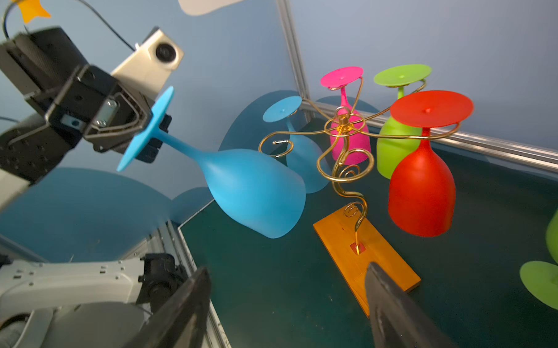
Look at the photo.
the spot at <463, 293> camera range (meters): 0.38
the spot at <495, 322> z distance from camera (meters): 0.34
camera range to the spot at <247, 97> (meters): 0.79
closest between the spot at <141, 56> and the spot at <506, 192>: spot at <141, 56>
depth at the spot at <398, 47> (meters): 0.54
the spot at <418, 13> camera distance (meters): 0.46
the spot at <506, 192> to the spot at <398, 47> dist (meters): 0.42
